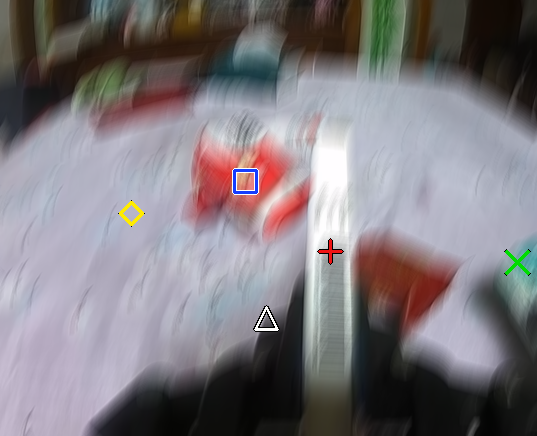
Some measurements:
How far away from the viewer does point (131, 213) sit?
28.1 centimeters
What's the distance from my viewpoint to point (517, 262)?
14.1 centimeters
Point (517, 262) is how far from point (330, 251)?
11.9 centimeters
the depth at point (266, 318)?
19.0 centimeters
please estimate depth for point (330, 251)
10.1 centimeters
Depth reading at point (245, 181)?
24.8 centimeters
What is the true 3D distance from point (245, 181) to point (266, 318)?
10.4 centimeters
